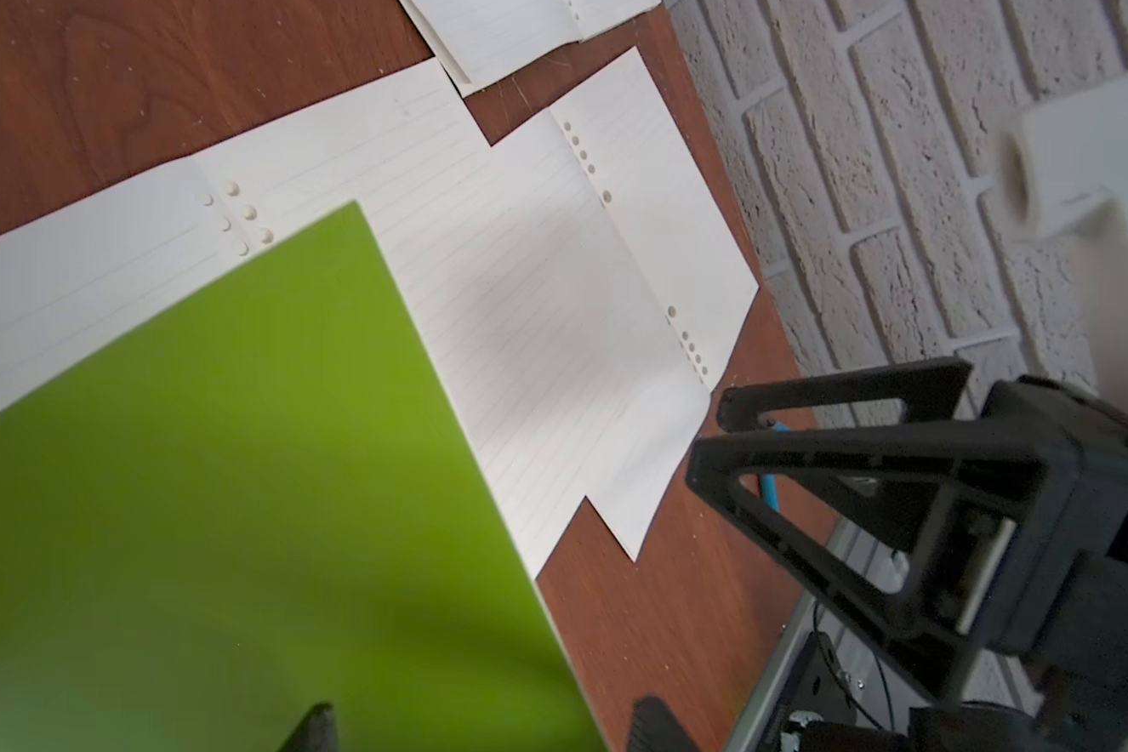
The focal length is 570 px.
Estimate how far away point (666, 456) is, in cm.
34.6
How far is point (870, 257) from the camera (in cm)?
51.3
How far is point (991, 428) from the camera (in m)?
0.142
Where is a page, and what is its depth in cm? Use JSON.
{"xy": [615, 116], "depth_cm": 39.0}
